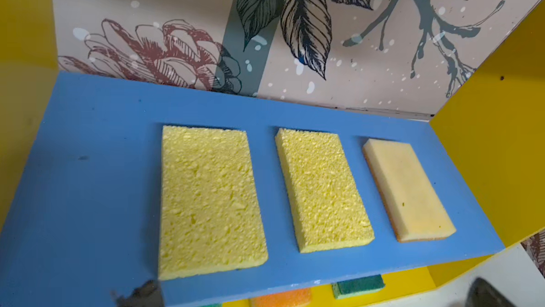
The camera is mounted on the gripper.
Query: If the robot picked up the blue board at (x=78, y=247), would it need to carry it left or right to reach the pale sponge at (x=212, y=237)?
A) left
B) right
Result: B
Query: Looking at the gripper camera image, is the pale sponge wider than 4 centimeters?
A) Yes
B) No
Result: A
